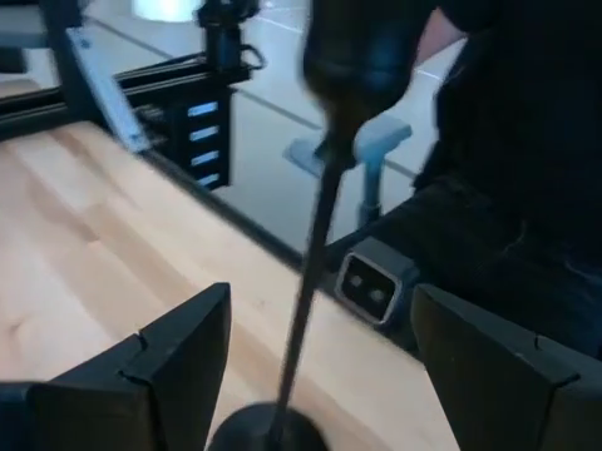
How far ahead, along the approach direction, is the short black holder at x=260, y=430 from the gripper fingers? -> Looks like 0.091 meters.
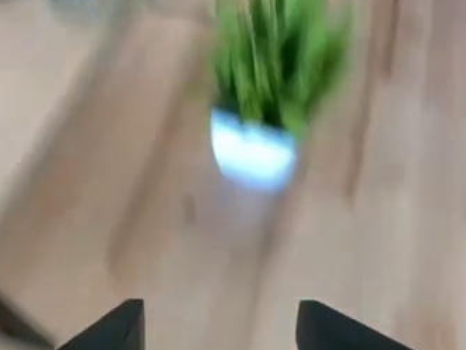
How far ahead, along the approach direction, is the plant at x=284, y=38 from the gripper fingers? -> Looks like 0.205 meters.
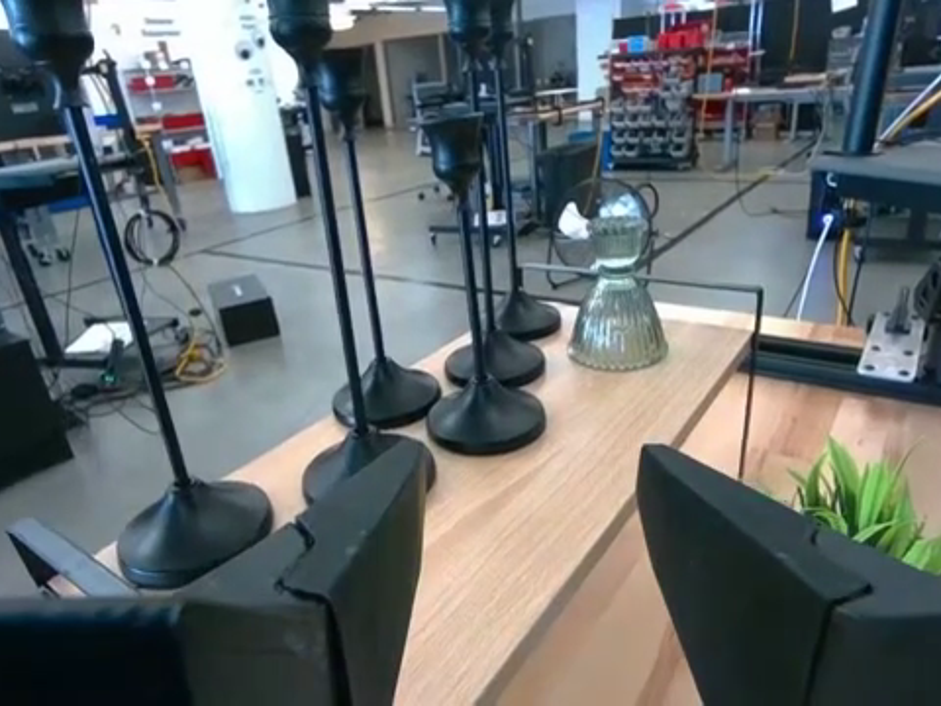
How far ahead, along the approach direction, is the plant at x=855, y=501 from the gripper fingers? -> Looks like 0.147 meters.
